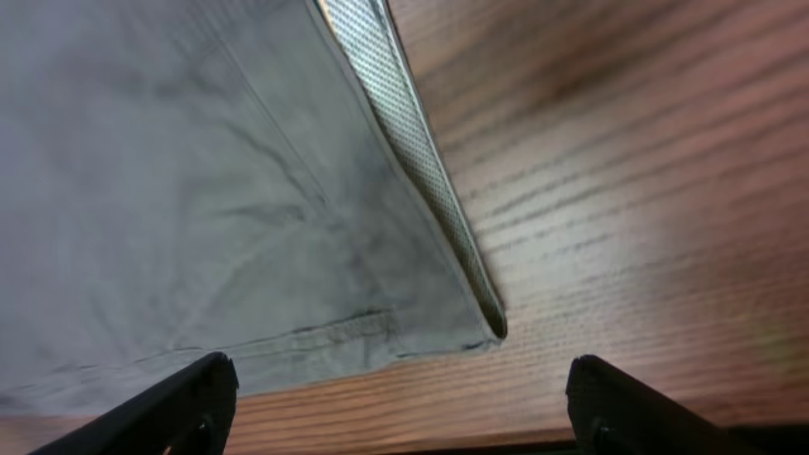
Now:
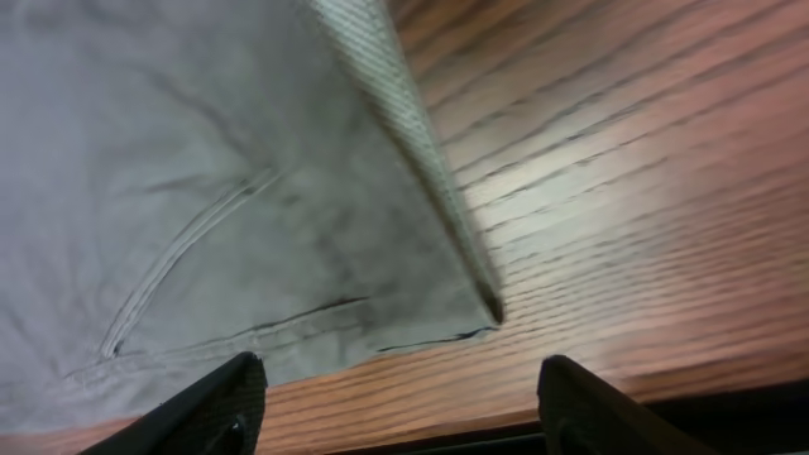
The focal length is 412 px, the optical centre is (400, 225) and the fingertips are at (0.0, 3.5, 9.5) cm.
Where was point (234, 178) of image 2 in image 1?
[291, 208]
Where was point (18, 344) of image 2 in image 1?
[99, 333]
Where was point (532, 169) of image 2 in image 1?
[534, 223]
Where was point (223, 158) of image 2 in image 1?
[283, 191]
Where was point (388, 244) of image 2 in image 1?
[409, 265]
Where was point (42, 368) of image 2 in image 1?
[114, 355]
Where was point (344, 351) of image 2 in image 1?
[369, 355]
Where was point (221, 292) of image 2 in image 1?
[269, 300]
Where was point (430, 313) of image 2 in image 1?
[441, 325]
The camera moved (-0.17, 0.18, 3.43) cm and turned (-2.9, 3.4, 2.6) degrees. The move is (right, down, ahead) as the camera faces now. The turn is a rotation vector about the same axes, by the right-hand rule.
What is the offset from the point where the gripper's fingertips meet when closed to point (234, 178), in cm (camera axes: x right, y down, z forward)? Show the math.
In image 1: (291, 208)
Lens distortion: small
Without the rotation = (291, 208) rotated by (2.9, -3.4, -2.6) degrees = (263, 192)
Disparity in x = 263 - 234 = 29 px
Pixels from centre = 263 - 400 = -137 px
Depth = (focal length * move right - pixels from centre * move ahead) / disparity = (412 * (-0.17) - (-137) * 3.43) / 29 = (-70.04 - (-469.91)) / 29 = 399.87 / 29 = 13.8 cm
Right of the camera = (x - centre x) * depth / focal length = (234 - 400) * 13.8 / 412 = -5.6 cm
Down from the camera = (y - centre y) * depth / focal length = (178 - 225) * 13.8 / 412 = -1.6 cm
From the fingertips = (right, down, depth) - fingertips = (-5.6, -1.6, 13.8) - (0.0, 3.5, 9.5) = (-5.6, -5.1, 4.3) cm
Between the fingers? no
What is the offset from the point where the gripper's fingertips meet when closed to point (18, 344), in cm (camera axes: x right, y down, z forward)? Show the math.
In image 1: (99, 333)
Lens distortion: small
Without the rotation = (99, 333) rotated by (2.9, -3.4, -2.6) degrees = (69, 330)
Disparity in x = 69 - 18 = 51 px
Pixels from centre = 69 - 400 = -331 px
Depth = (focal length * move right - pixels from centre * move ahead) / disparity = (412 * (-0.17) - (-331) * 3.43) / 51 = (-70.04 - (-1135.33)) / 51 = 1065.29 / 51 = 20.9 cm
Right of the camera ≈ -19.7 cm
Down from the camera ≈ 6.1 cm
From the fingertips = (right, down, depth) - fingertips = (-19.7, 6.1, 20.9) - (0.0, 3.5, 9.5) = (-19.7, 2.6, 11.4) cm
Between the fingers? no
